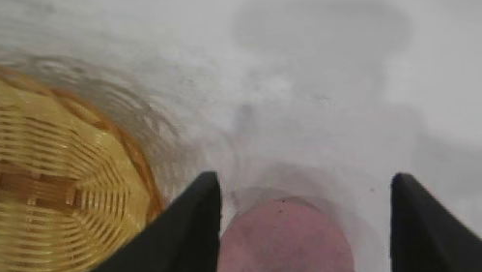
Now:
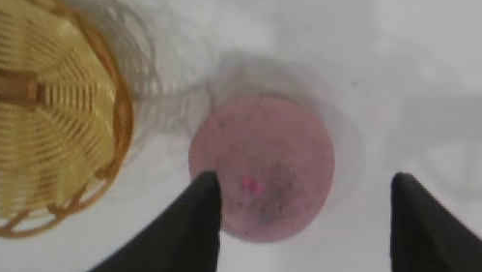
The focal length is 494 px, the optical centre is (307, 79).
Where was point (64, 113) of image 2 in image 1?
[98, 218]
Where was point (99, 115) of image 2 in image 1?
[131, 220]
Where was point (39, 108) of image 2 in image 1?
[75, 213]
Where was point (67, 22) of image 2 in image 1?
[106, 131]
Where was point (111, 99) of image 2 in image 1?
[144, 203]
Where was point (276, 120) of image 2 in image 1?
[298, 228]
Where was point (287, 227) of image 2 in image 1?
out of view
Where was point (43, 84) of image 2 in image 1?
[81, 190]
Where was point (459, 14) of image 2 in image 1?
[472, 123]
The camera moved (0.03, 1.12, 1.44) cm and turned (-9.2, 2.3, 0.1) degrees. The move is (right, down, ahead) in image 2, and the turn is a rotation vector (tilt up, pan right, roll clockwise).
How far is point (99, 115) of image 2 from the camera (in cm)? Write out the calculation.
Match in image 1: (131, 220)
Lens distortion: small
With the camera's turn undone = (131, 220) rotated by (9.2, -2.3, -0.1) degrees = (115, 139)
Disparity in y = 139 - 115 = 24 px
Pixels from centre = 139 - 79 = 60 px
Depth = (focal length · move down - pixels from centre · move ahead) / disparity = (494 · 1.12 - 60 · 1.44) / 24 = (553.28 - 86.4) / 24 = 466.88 / 24 = 19.5 cm
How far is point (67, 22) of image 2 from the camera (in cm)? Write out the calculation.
Match in image 1: (106, 131)
Lens distortion: small
With the camera's turn undone = (106, 131) rotated by (9.2, -2.3, -0.1) degrees = (83, 52)
Disparity in y = 52 - 22 = 30 px
Pixels from centre = 52 - 79 = -27 px
Depth = (focal length · move down - pixels from centre · move ahead) / disparity = (494 · 1.12 - (-27) · 1.44) / 30 = (553.28 - (-38.88)) / 30 = 592.16 / 30 = 19.7 cm
